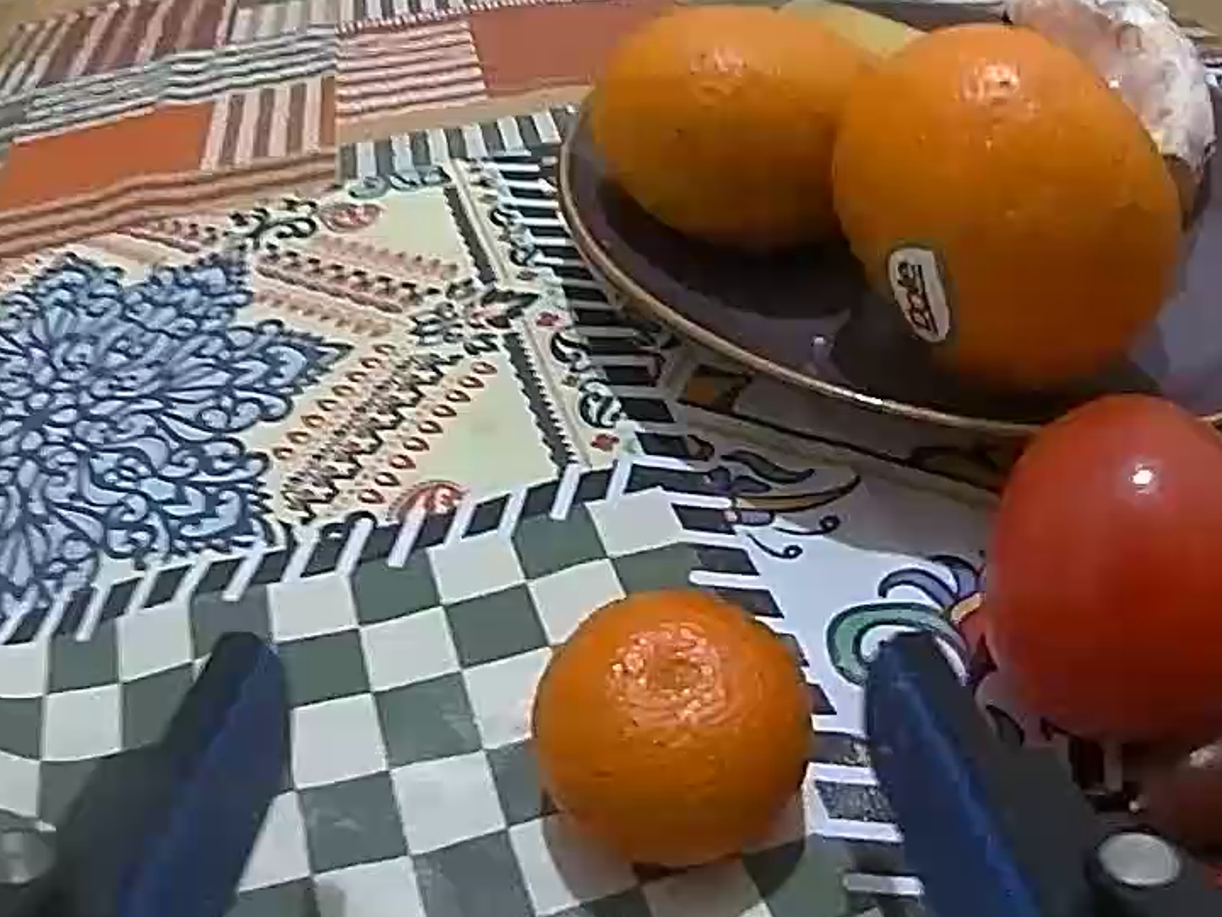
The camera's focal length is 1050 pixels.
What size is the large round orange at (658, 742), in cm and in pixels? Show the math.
Real size ≈ 3.5 cm
Endpoints: (587, 831), (756, 622)
Size in the image = √((756 - 587)² + (831 - 622)²) = 269 px
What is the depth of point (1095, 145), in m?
0.149
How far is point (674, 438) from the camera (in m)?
0.203
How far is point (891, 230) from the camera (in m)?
0.163
